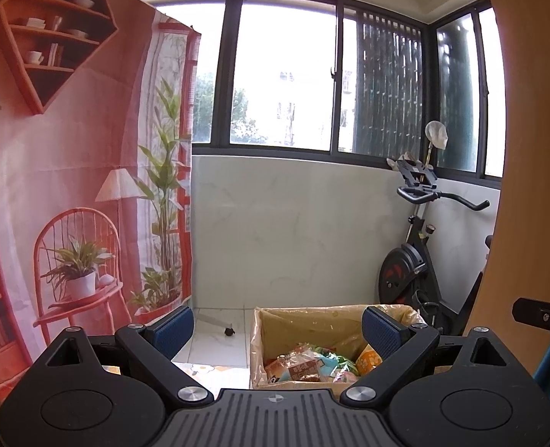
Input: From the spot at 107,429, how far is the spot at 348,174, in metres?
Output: 1.82
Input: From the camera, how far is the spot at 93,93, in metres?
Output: 0.79
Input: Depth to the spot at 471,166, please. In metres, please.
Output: 1.47
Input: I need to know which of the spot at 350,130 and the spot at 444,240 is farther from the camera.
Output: spot at 350,130
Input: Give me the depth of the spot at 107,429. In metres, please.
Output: 0.04
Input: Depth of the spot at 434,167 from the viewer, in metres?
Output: 1.83
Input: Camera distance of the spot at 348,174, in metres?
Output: 1.75
